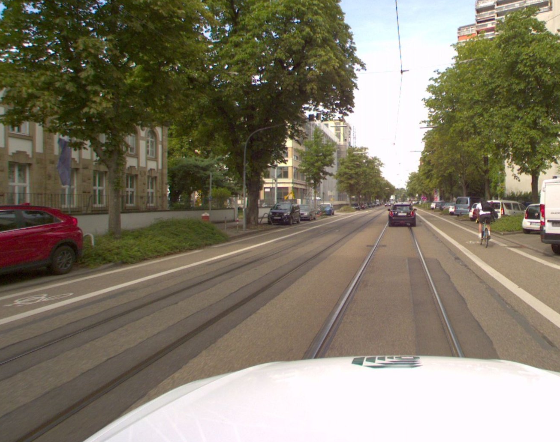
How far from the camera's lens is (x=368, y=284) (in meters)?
7.55

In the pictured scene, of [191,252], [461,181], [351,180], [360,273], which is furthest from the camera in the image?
[351,180]

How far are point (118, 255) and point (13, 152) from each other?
14.0 meters

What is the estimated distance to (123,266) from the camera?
41.5 feet

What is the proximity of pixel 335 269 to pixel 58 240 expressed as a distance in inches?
256

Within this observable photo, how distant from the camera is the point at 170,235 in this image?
16.2 meters

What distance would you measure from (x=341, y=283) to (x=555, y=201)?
7161 mm

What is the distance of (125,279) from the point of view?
9.90 metres

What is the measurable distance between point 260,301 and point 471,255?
6.98 m

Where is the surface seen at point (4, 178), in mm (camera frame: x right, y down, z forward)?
(-12522, -2076, 23494)

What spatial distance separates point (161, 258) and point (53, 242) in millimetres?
3609

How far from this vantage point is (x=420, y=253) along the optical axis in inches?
468

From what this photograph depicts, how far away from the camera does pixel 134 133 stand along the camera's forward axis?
1491 centimetres

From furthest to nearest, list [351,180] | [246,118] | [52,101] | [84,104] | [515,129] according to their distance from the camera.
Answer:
1. [351,180]
2. [246,118]
3. [515,129]
4. [84,104]
5. [52,101]

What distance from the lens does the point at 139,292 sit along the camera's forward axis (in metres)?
8.07

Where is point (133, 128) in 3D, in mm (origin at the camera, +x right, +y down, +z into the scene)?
(-4466, -3000, 14925)

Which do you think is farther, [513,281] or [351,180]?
[351,180]

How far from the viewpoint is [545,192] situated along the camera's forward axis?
1049cm

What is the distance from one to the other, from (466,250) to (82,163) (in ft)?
78.0

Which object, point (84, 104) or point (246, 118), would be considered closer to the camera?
point (84, 104)

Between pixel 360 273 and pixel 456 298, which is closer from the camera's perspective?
pixel 456 298

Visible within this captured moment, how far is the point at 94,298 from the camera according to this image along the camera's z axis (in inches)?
313

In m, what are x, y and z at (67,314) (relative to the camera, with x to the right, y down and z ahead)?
(-2.85, 1.28, 6.90)
